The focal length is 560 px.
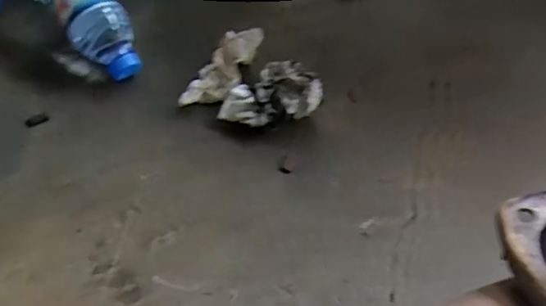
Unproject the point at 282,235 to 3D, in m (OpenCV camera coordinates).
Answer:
(0.009, 0.077, 0.522)

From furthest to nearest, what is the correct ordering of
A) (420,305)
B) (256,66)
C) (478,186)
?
(256,66) > (478,186) > (420,305)

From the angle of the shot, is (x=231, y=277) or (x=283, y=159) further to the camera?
(x=283, y=159)

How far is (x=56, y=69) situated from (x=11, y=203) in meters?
0.16

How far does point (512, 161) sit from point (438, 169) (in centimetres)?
7.5

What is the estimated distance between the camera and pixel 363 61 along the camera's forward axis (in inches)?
24.35

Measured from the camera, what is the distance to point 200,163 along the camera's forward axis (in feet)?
1.79

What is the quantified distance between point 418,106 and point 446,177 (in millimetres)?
85

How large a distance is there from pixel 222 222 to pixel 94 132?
161mm

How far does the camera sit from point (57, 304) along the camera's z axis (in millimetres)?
474

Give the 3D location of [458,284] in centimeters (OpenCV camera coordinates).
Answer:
(16.6, 11.8, 50.0)

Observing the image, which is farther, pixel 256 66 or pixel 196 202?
pixel 256 66

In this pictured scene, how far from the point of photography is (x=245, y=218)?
524 mm

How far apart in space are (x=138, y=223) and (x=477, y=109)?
36.3cm

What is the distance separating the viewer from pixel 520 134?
0.58 m

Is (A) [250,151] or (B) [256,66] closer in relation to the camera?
(A) [250,151]

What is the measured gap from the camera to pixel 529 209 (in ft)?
1.22

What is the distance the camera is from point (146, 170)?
54.4cm

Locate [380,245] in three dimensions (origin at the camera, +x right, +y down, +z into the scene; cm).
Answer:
(10.1, 8.6, 52.4)

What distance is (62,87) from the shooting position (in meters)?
0.59

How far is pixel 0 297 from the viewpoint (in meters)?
0.47

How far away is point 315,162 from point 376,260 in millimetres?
114

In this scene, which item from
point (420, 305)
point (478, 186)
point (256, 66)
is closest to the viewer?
point (420, 305)
